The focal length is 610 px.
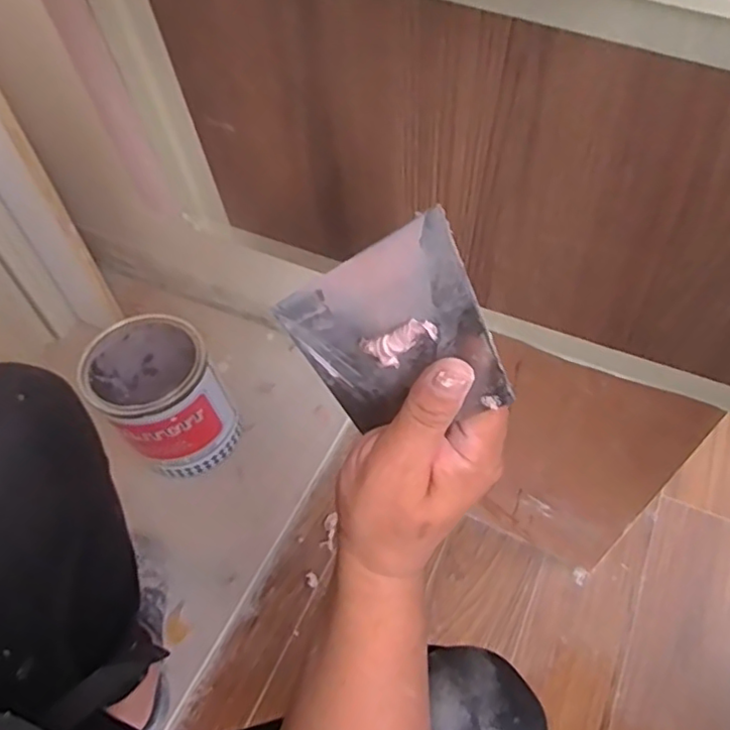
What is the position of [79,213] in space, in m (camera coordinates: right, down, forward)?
(-0.439, -0.240, 1.070)

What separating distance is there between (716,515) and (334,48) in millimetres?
927

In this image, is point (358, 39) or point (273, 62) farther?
point (273, 62)

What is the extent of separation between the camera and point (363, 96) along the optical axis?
31.1 cm

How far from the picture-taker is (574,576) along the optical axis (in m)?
0.87

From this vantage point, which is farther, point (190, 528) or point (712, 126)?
point (190, 528)

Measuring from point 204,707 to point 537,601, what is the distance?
0.47 meters

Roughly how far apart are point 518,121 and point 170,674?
0.83 meters

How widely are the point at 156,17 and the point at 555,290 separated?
0.838 ft

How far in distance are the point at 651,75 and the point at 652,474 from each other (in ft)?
1.49

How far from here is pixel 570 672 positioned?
807 millimetres

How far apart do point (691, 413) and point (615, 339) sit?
0.592 ft

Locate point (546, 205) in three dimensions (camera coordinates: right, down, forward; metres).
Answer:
(0.096, -0.083, 0.306)

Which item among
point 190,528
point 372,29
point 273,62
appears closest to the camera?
point 372,29

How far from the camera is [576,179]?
0.29 m

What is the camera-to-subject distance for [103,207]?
1.06 metres

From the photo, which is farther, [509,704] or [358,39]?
[509,704]

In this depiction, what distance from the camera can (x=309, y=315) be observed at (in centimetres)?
32.1

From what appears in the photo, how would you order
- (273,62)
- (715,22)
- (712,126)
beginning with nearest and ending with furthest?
(715,22)
(712,126)
(273,62)

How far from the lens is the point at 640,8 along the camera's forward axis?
0.22 meters

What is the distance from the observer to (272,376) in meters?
1.09

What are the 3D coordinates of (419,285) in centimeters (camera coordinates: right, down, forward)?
(2.6, -3.5, 26.9)

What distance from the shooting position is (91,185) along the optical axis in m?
1.02
